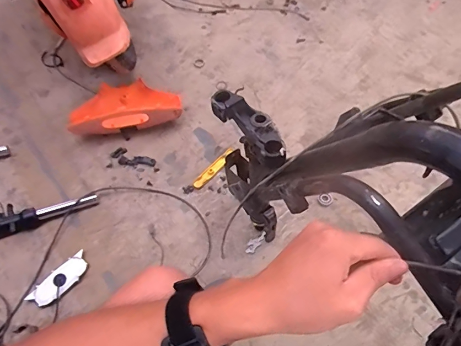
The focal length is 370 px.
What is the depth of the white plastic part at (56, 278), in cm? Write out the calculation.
Opposite edges: (24, 300), (83, 250)
Actual size ≈ 17.5 cm
Apparent size = √((83 − 24)² + (300 − 250)²) = 77 px
Distance = focal length × actual size ÷ apparent size = 370 × 17.5 ÷ 77 = 84.1 cm
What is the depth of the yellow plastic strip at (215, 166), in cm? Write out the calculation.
Opposite edges: (194, 187), (233, 149)
Actual size ≈ 14.6 cm
Apparent size = √((233 − 194)² + (187 − 149)²) = 54 px
Distance = focal length × actual size ÷ apparent size = 370 × 14.6 ÷ 54 = 100.0 cm
